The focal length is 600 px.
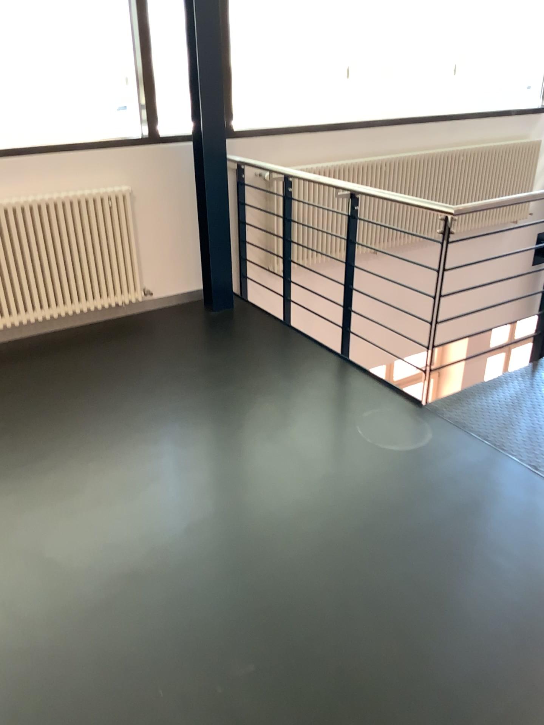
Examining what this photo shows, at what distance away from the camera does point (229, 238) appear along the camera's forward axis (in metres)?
4.38

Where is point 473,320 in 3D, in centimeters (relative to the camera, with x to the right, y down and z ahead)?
(109, -19, 324)

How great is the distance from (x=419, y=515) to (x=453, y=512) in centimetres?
14

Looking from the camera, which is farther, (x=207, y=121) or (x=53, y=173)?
(x=207, y=121)

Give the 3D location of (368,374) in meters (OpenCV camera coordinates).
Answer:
(0.55, 0.11, 3.37)

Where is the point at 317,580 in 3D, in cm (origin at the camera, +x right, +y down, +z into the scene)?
(15, 75, 199)

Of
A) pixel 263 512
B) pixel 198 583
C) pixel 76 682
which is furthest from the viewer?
pixel 263 512

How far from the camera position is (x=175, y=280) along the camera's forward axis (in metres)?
4.28

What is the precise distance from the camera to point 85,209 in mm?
3664

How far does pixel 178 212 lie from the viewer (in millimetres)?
4098

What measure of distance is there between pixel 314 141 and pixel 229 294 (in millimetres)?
1379

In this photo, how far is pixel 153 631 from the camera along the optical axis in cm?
182

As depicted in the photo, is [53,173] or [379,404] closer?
[379,404]

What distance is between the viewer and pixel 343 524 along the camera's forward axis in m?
2.24

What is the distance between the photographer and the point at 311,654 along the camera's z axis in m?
1.75

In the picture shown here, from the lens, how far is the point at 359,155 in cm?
470

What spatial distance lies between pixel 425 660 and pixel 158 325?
2699 mm

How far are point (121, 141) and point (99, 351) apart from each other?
1.30 meters

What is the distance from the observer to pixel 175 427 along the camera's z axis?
9.27ft

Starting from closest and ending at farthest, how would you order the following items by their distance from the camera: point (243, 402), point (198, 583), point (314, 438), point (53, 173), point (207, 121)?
point (198, 583)
point (314, 438)
point (243, 402)
point (53, 173)
point (207, 121)

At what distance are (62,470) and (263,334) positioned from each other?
64.7 inches

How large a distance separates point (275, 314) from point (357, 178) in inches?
55.4

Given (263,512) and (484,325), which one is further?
(484,325)
